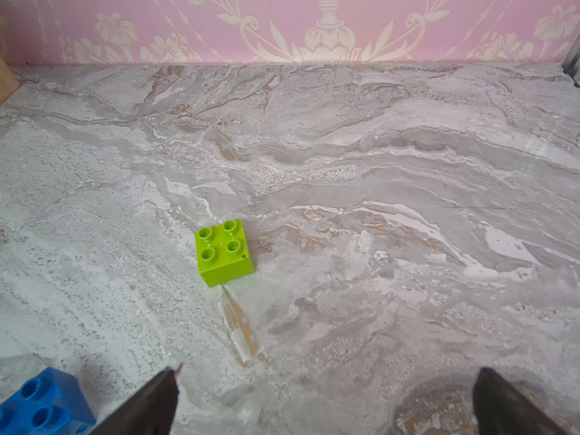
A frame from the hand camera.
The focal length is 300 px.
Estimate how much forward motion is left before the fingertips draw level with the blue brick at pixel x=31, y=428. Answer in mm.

Roughly 20 millimeters ahead of the tips.

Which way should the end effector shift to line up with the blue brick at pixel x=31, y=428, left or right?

Confirmed: left.

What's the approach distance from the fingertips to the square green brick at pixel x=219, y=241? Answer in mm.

Still 108 millimeters.

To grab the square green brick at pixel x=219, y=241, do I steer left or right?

Left, no doubt.

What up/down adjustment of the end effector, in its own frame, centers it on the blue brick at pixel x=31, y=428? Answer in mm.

Target offset 57 millimeters down.

